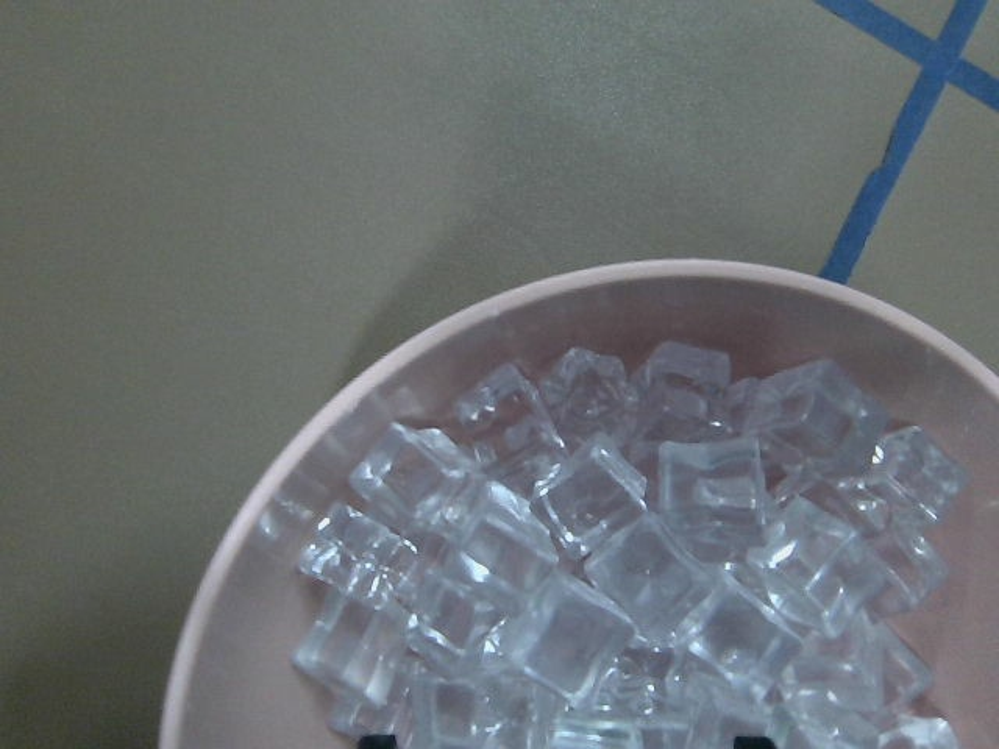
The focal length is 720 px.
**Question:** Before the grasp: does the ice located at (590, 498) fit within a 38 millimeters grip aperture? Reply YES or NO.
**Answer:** YES

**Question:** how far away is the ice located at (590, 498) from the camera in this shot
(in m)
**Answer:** About 0.188 meters

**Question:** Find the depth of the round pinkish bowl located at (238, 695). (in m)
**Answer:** About 0.161 meters

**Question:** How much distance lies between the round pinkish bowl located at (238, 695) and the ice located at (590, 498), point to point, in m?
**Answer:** About 0.095 meters

